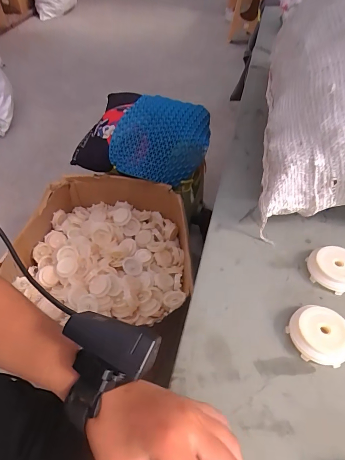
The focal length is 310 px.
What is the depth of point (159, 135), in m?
0.928
